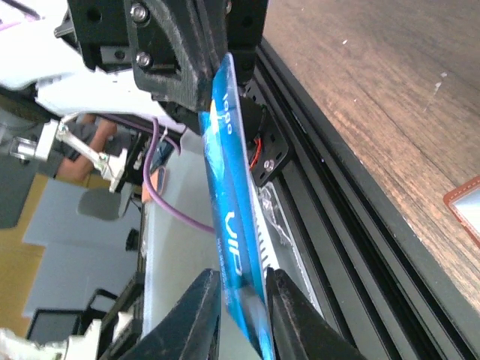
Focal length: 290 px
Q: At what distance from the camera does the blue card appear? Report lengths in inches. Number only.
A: 3.7
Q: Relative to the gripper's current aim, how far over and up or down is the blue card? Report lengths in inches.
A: 0.2 left; 1.2 up
